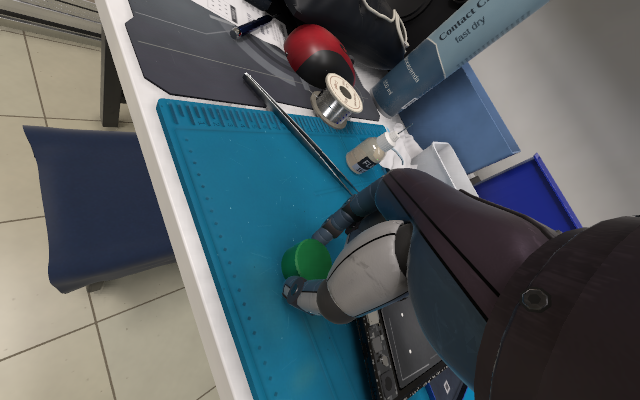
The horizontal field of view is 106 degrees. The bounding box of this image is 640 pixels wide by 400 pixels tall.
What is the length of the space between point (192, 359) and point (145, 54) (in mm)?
828

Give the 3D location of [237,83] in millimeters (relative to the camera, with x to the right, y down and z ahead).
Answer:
(-68, -96, 198)

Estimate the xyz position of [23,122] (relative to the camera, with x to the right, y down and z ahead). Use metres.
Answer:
(-0.830, -0.217, 0.672)

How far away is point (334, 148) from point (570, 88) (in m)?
0.584

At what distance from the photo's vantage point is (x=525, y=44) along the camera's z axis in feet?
1.729

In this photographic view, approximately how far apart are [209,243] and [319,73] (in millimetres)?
214

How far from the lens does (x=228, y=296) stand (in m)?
0.128

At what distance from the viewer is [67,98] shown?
761 mm

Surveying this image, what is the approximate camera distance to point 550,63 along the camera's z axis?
19.95 inches

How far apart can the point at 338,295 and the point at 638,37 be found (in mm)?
734

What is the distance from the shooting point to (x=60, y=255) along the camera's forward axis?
379 millimetres

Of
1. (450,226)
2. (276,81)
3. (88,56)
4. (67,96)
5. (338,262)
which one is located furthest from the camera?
(88,56)

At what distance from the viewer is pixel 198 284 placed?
0.125 m

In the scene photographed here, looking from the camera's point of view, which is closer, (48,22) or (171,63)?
(171,63)

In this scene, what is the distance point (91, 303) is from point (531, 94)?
117.5 cm

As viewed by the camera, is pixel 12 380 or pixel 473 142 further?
pixel 12 380

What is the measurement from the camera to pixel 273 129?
200mm

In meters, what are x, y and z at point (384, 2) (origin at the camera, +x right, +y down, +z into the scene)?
(0.097, -0.297, 0.362)

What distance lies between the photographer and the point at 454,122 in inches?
14.53

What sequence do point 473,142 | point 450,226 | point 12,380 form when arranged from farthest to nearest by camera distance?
point 12,380 > point 473,142 > point 450,226

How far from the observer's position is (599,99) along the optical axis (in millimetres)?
471

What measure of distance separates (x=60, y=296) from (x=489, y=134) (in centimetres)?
97.2

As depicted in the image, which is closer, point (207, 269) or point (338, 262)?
point (338, 262)
